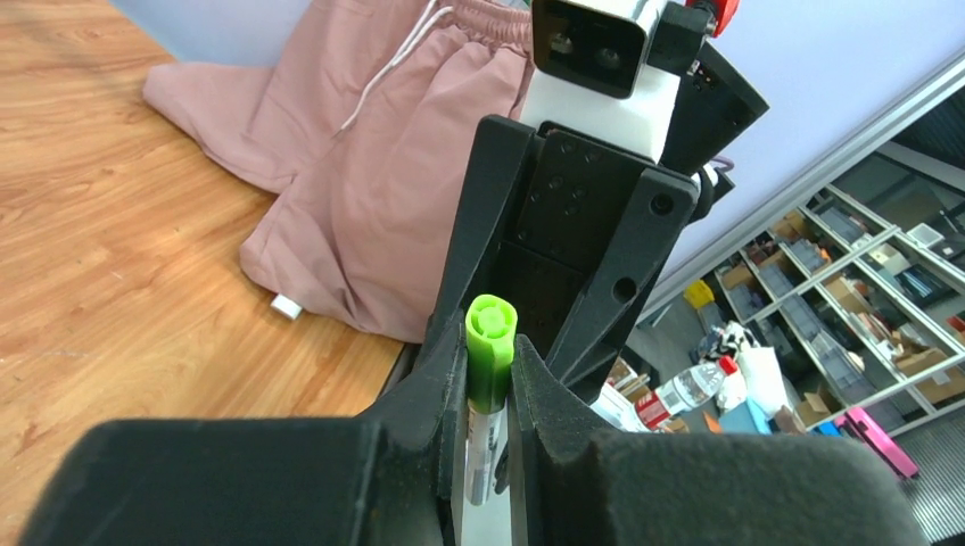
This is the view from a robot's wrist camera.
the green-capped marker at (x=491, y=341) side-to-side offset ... 0.1 cm right.
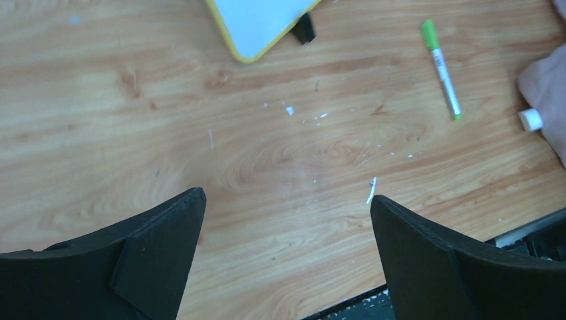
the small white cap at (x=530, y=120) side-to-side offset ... 33.2 cm right.
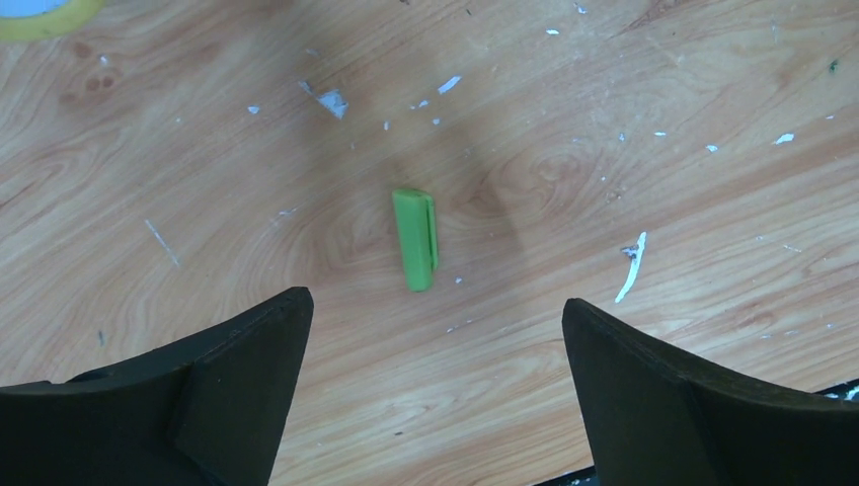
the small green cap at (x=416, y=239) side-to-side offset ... 0.8 cm left.
